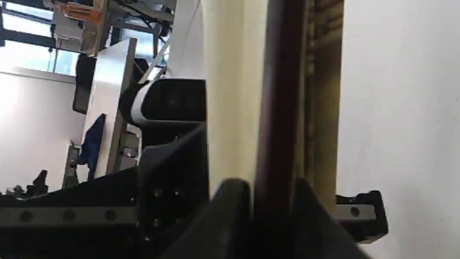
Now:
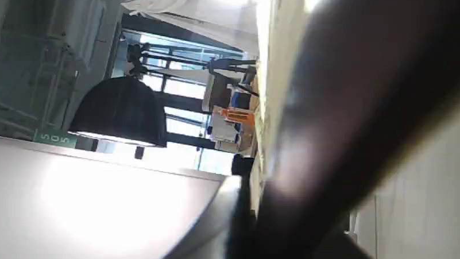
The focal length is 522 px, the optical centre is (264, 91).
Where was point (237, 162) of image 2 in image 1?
[81, 62]
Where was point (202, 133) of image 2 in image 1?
[49, 32]
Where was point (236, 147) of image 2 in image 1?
[79, 46]
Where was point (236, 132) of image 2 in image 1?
[80, 30]
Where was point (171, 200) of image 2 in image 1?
[13, 102]
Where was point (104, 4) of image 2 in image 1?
out of view
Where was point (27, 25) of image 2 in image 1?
out of view
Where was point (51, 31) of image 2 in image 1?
out of view
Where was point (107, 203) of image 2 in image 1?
out of view
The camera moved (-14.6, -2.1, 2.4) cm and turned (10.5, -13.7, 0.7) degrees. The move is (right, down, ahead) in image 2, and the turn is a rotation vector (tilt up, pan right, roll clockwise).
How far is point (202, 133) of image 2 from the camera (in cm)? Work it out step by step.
Match in image 1: (49, 32)
Lens distortion: small
Without the rotation = (49, 32) rotated by (-10.5, 13.7, -0.7) degrees = (185, 131)
Shift in x = 185 - 202 = -17 px
Pixels from centre = 185 - 264 = -79 px
Depth = (focal length * move right - pixels from centre * move ahead) / shift = (522 * (-14.6) - (-79) * 2.4) / (-17) = (-7621.2 - (-189.6)) / (-17) = -7431.6 / (-17) = 437.2 cm
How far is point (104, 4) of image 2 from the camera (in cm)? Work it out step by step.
Match in image 1: out of view, so can't triangulate
Estimated depth: about 597.9 cm
